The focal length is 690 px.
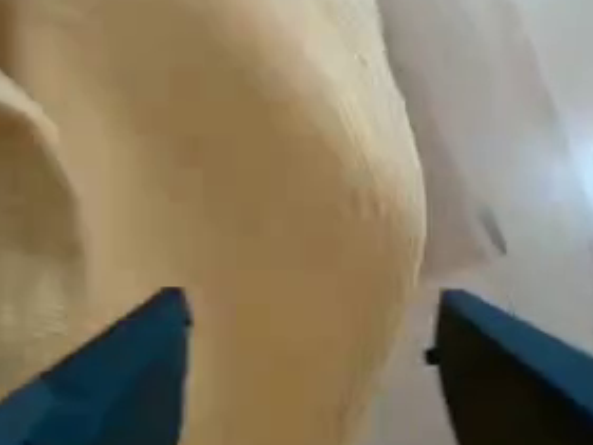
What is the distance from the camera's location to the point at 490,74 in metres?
0.282

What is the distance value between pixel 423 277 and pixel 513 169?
6.2cm

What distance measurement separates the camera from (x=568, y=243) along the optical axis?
27.4 centimetres

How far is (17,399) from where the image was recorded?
68 millimetres

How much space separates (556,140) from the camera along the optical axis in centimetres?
28.5

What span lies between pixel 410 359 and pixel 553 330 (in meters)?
0.062

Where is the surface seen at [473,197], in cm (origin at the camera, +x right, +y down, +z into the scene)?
(6.8, -1.0, 26.6)

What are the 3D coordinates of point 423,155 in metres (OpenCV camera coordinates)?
(0.048, -0.026, 0.263)

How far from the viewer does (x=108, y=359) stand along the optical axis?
0.077 meters

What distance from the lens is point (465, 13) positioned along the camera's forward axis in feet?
0.940

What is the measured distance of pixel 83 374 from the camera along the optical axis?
0.240ft

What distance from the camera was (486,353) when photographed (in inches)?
3.45

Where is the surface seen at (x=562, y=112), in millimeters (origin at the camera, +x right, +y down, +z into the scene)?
(111, -46, 289)

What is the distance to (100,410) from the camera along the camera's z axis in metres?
0.066
